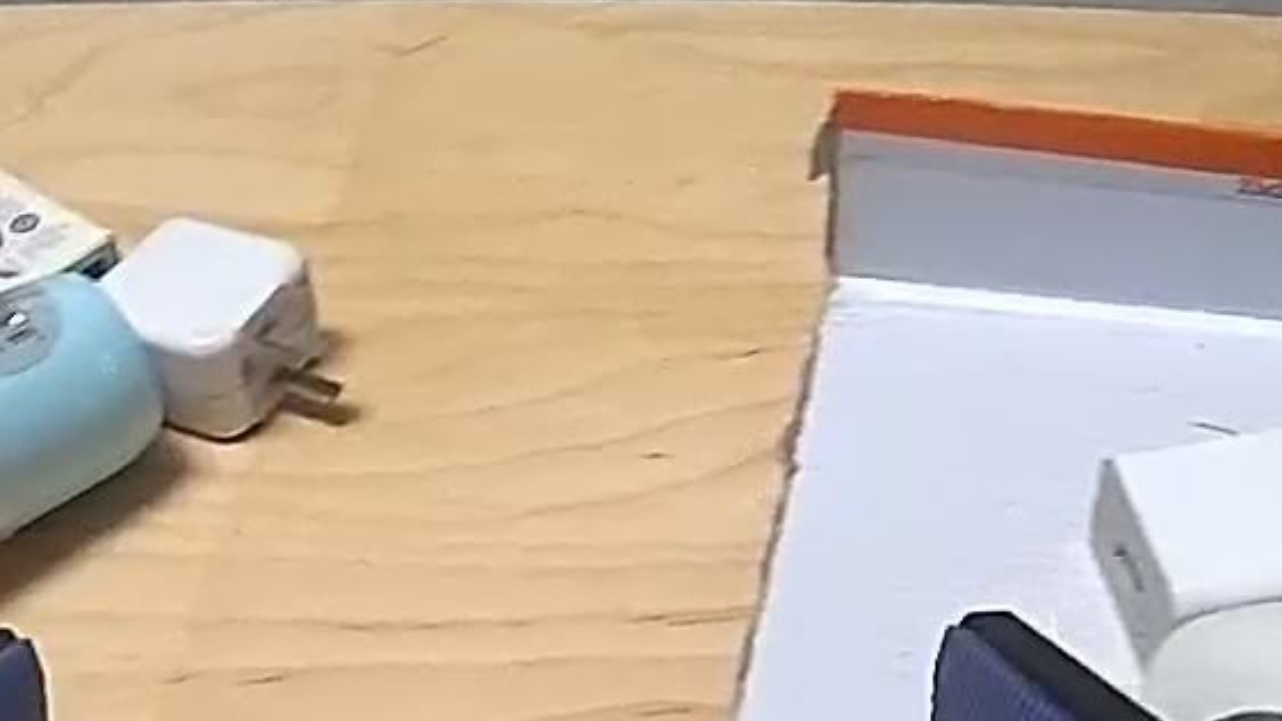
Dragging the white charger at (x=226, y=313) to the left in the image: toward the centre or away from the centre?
Away from the centre.
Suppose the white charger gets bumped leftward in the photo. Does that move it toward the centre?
No.
